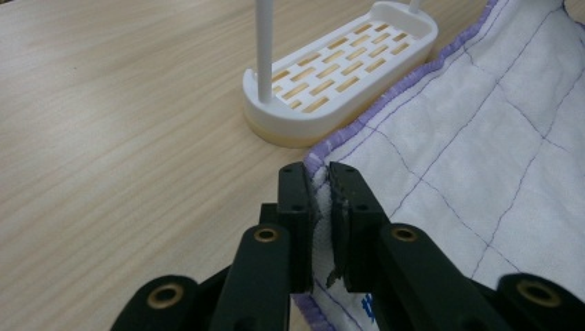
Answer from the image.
**Question:** In terms of distance from the camera, does the spot at pixel (120, 277) exceed the spot at pixel (126, 19)?
**Answer:** no

**Question:** In terms of distance from the camera, does the spot at pixel (173, 189) exceed the spot at pixel (370, 40)?
**Answer:** no

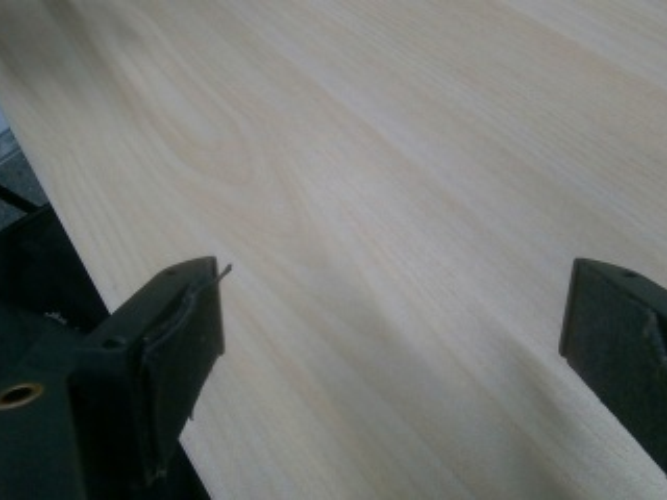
**Question:** In terms of distance from the camera, does the spot at pixel (138, 442) exceed the spot at pixel (211, 161)?
**Answer:** no

**Question:** In terms of distance from the camera, does the spot at pixel (411, 355) exceed the spot at pixel (115, 338)?
**Answer:** yes

